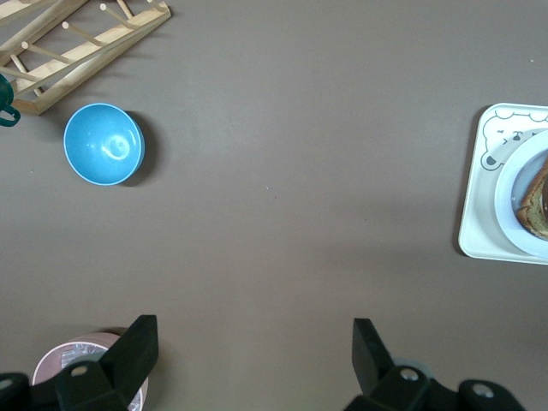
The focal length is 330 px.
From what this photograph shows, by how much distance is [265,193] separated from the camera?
598mm

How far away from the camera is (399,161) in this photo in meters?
0.578

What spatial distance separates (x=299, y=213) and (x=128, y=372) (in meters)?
0.489

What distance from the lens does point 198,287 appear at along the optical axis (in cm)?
63.0

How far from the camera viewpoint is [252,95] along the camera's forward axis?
1.887 feet

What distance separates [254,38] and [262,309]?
0.486m

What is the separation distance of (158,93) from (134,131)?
3.18 inches

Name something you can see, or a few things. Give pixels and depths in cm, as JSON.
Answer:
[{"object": "plate", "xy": [507, 183], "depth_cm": 55.1}]

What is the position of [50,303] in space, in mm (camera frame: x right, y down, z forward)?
(-449, 187, 652)

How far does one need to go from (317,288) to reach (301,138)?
0.903 feet

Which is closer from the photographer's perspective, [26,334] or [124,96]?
[124,96]

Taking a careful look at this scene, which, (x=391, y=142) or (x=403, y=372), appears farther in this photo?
(x=391, y=142)

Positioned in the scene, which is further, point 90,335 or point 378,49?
point 90,335

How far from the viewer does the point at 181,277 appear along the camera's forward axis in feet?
2.065

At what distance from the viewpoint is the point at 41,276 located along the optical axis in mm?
645

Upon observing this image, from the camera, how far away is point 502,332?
61.2 centimetres

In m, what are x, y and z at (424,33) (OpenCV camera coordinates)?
(0.245, -0.292, 0.546)

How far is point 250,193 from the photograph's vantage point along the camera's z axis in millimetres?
600
